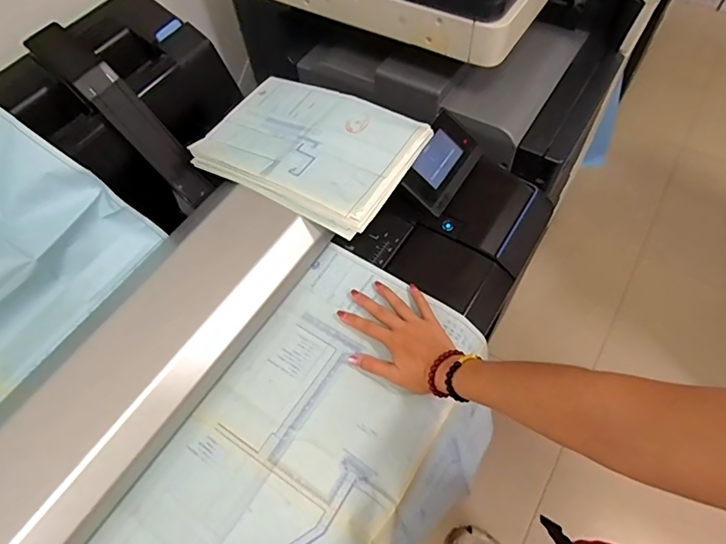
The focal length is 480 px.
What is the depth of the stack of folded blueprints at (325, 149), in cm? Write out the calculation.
Opposite edges: (189, 149), (432, 132)
Actual span ~ 36.8 cm
Apparent span = sqrt((432 - 189)**2 + (149 - 132)**2) = 244 px
Depth = focal length * actual span / apparent span = 480 * 36.8 / 244 = 72.4 cm
